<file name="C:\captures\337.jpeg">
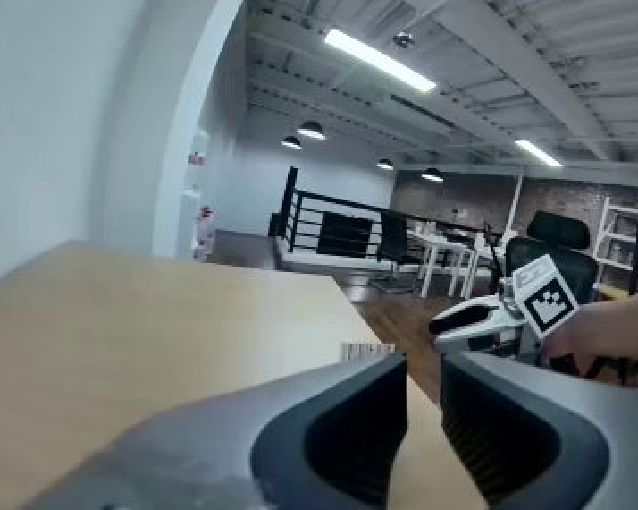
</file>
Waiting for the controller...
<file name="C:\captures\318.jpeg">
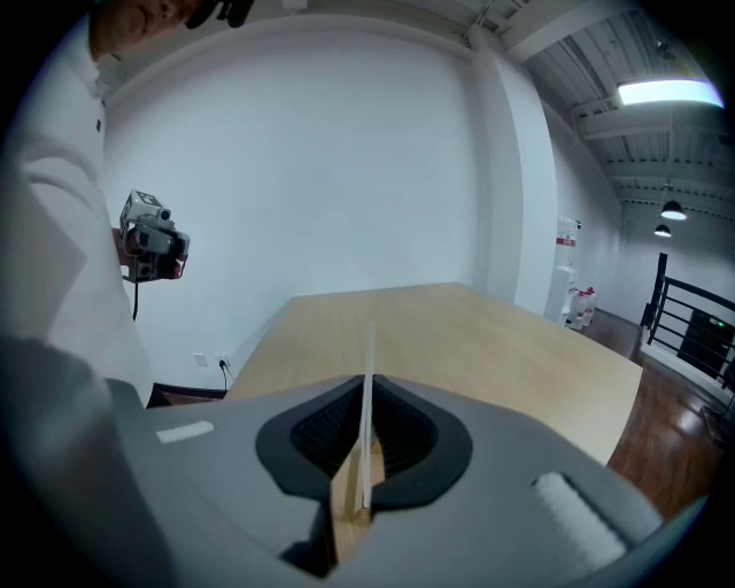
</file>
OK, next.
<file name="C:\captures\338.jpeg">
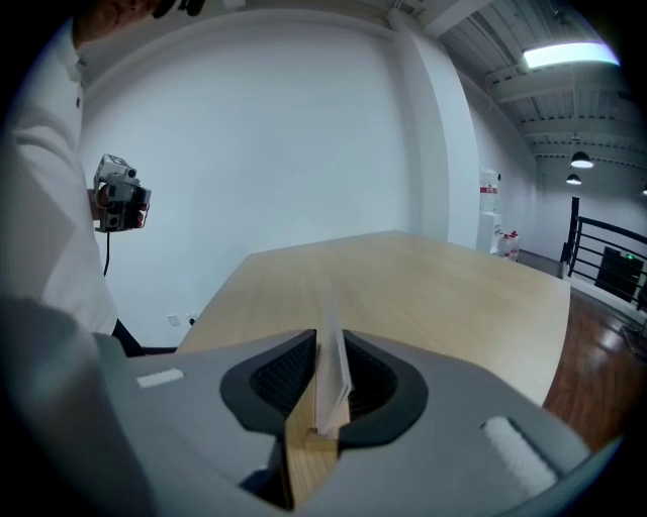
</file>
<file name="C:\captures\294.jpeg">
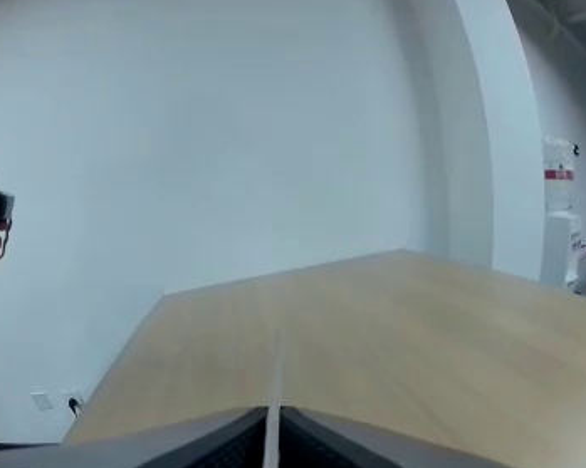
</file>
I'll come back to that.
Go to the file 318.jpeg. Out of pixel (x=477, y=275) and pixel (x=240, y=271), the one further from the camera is pixel (x=477, y=275).
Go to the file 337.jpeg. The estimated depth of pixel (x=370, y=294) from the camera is 3.09 m.
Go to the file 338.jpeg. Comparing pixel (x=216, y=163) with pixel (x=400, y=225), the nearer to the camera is pixel (x=216, y=163).
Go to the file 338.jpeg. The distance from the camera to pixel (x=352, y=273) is 0.45 m.
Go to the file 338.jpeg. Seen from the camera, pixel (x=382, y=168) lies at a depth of 0.91 m.
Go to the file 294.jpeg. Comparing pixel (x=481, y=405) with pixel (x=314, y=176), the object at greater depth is pixel (x=314, y=176).
